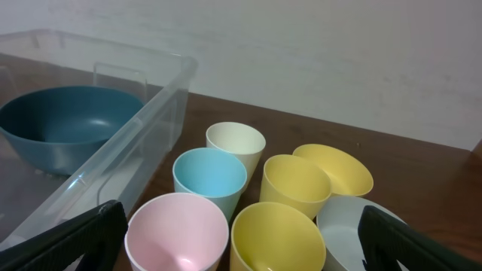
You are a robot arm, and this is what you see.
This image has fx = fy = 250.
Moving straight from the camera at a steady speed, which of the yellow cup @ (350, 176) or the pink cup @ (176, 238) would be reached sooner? the pink cup
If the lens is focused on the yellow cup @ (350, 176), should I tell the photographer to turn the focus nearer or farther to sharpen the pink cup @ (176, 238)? nearer
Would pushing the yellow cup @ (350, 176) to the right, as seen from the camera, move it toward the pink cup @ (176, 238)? no
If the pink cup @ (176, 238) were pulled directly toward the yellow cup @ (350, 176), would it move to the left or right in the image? right
